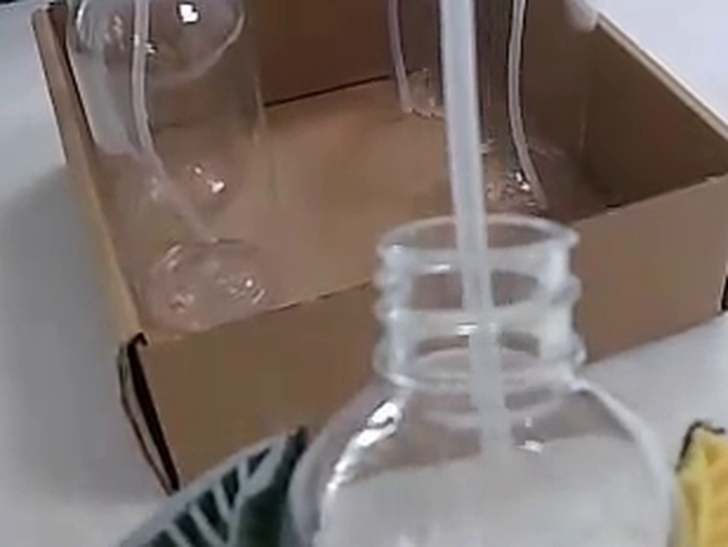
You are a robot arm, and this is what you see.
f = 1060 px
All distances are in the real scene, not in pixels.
[request] How far is it from pixel x=674, y=371 over to pixel x=121, y=203? Tell me briefly.
[reply] From pixel x=674, y=371 to pixel x=121, y=203 it is 15.5 cm.
[request] As seen in the photo, which lies farther from the camera: pixel x=547, y=180 or pixel x=705, y=130? Answer in a sentence.
[reply] As for pixel x=547, y=180 and pixel x=705, y=130, the farther away is pixel x=547, y=180.
[request] If I'm looking through this camera, how far away is pixel x=597, y=64? Tell me briefly.
[reply] The camera is separated from pixel x=597, y=64 by 31.9 cm.
[request] So is pixel x=611, y=335 further from the camera than 20 cm, would you say? (Y/N)
[reply] Y
